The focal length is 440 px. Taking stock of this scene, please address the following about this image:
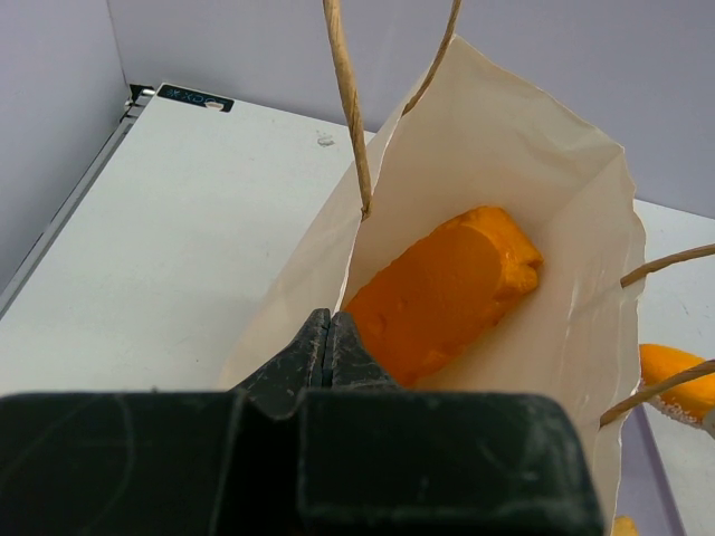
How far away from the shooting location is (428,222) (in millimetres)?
323

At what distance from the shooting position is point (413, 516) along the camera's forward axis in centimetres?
3.0

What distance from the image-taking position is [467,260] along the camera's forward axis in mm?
292

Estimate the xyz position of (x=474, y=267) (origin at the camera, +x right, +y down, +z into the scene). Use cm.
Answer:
(8.3, -0.3, 28.9)

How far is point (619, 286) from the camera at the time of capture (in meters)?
0.20

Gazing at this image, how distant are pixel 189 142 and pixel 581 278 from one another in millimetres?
544

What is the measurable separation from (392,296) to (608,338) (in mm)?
168

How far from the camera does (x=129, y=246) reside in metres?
0.49

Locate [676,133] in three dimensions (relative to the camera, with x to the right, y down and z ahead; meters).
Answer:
(0.501, -0.213, 0.663)

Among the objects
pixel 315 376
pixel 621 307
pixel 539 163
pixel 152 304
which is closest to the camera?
pixel 315 376

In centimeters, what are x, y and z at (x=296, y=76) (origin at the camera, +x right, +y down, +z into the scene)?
(-7.8, -29.3, 65.3)

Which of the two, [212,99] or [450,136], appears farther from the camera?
[212,99]

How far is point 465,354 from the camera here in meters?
0.31

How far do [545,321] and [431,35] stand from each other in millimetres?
490

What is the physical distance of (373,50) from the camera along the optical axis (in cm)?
61.5

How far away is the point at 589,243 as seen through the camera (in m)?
0.24

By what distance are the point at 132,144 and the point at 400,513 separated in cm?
65.7

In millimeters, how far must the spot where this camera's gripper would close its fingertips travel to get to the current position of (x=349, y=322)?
19

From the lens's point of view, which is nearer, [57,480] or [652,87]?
[57,480]

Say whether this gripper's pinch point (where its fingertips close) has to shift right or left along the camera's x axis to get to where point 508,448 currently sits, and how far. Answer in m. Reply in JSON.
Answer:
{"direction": "right", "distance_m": 0.017}

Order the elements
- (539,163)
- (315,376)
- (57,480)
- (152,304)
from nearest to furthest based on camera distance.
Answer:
(57,480), (315,376), (539,163), (152,304)

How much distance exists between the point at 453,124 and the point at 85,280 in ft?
1.31

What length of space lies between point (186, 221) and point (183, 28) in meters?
0.29

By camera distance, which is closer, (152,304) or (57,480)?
(57,480)

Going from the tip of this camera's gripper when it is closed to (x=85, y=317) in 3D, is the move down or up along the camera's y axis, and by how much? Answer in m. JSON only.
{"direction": "down", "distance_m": 0.028}

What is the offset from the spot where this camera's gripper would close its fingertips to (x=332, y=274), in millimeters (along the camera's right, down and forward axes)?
(-1, -16, 7)

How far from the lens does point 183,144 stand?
0.61 meters
